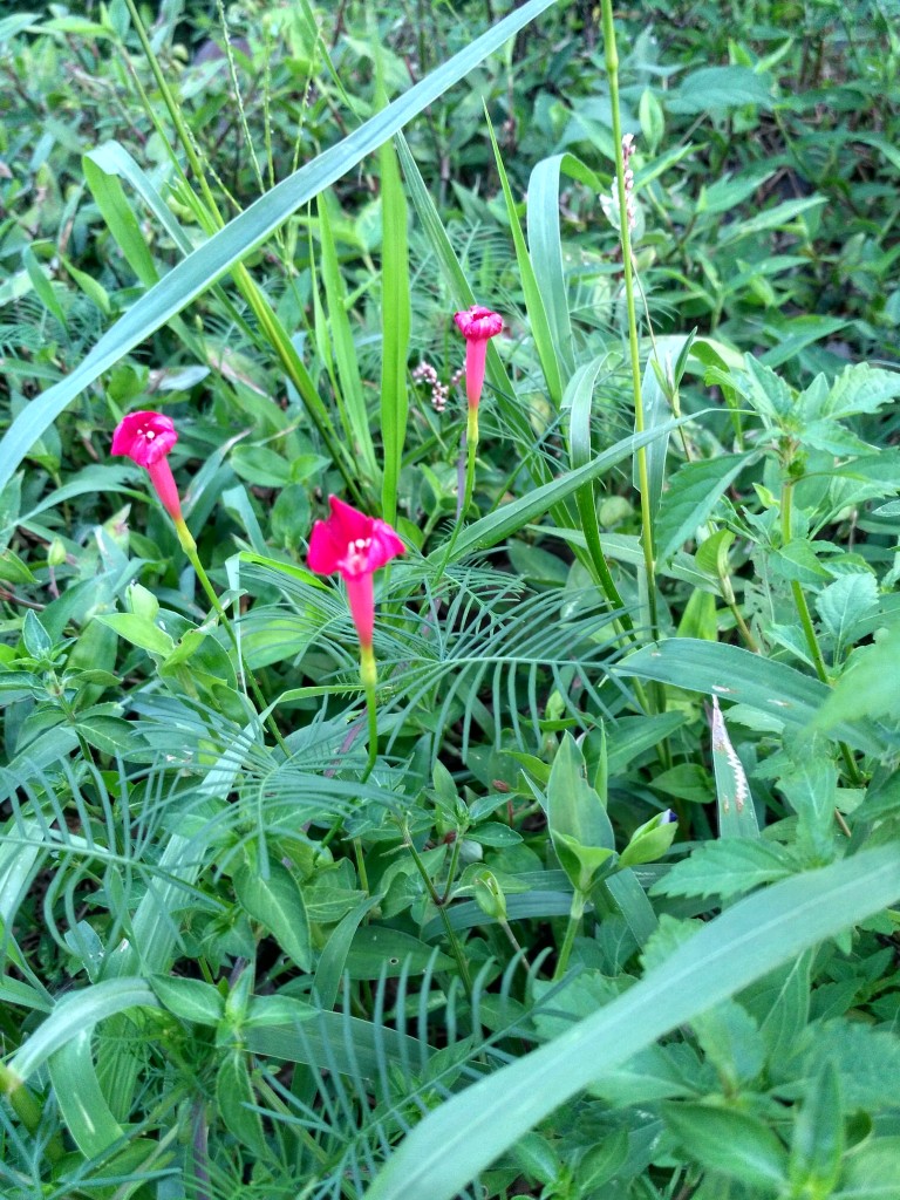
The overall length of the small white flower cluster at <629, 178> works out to 3.1 centimetres.
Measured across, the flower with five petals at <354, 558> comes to 2.4 centimetres.
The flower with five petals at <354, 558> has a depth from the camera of 33.0 centimetres.
